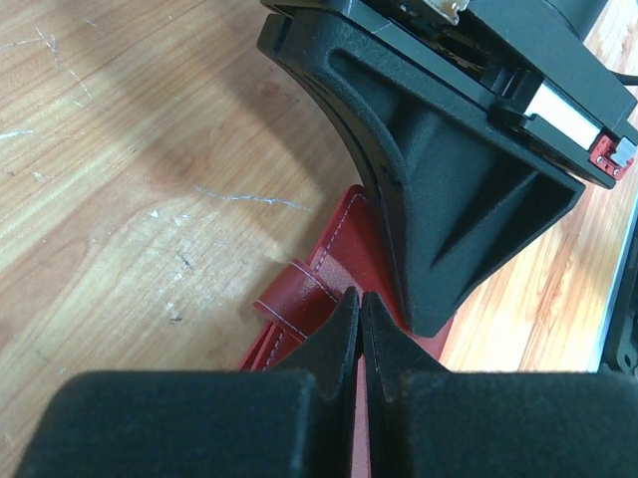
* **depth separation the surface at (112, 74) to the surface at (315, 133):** 4 cm.
